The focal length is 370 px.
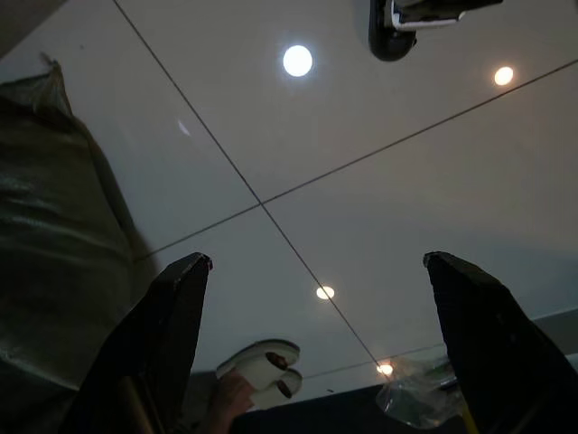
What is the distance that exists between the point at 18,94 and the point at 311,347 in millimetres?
833

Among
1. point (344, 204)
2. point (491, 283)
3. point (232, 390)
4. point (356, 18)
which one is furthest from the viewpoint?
point (232, 390)

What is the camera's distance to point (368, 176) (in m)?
0.654

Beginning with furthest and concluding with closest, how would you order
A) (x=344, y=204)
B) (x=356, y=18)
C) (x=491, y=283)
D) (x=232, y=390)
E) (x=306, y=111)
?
(x=232, y=390) > (x=344, y=204) > (x=306, y=111) > (x=356, y=18) > (x=491, y=283)

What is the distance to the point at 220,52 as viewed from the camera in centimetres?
53.3

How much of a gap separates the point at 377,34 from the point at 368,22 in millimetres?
59

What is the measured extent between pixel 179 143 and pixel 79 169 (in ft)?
0.543

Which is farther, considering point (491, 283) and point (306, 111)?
point (306, 111)

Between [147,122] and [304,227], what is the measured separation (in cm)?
34.6

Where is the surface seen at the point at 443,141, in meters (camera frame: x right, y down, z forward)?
(0.250, -0.123, 0.608)

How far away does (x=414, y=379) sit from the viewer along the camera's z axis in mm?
1000

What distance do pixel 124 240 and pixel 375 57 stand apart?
0.553 m

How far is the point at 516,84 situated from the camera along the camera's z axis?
550 millimetres

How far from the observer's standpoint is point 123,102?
58.0cm

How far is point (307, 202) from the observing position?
69.1 centimetres

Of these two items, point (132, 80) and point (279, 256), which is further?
point (279, 256)

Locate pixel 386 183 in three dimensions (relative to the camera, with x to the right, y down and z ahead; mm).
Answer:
(166, -56, 662)

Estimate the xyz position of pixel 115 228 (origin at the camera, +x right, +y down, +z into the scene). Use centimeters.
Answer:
(-33.1, 2.5, 66.0)

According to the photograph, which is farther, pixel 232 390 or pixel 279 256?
pixel 232 390

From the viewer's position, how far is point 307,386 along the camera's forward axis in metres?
1.084

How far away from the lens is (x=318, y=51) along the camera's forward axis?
0.529 m

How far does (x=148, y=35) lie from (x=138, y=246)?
0.428 meters

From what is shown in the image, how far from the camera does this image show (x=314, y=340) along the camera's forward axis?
0.952 meters
